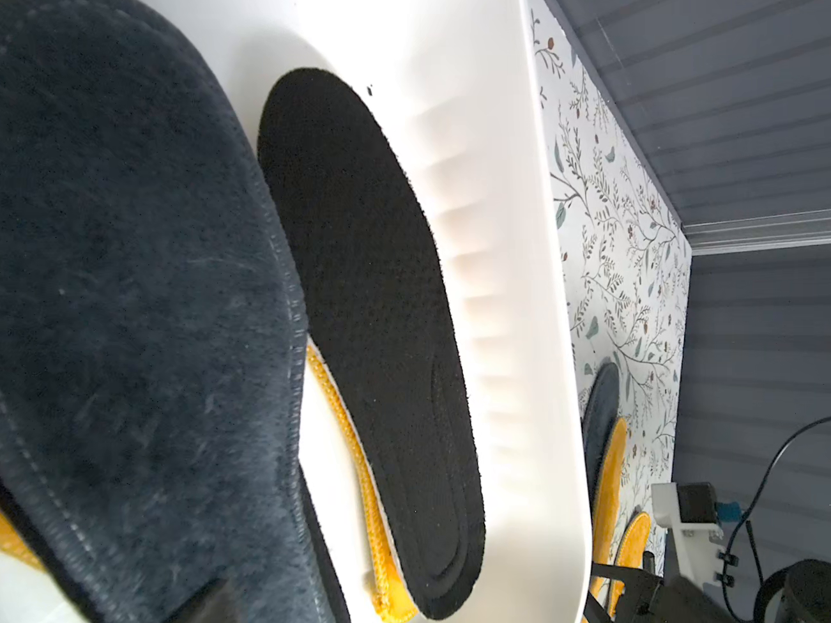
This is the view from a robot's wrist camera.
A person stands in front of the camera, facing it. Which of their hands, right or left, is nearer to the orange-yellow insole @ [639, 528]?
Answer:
left
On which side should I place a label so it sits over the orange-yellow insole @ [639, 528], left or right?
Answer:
right
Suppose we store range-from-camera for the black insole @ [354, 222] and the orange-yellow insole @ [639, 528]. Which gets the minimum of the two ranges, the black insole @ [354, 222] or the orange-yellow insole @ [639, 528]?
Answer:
the black insole
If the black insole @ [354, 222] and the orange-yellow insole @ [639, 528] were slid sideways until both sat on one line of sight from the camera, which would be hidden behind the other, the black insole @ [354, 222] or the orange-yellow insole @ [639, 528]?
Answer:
the orange-yellow insole
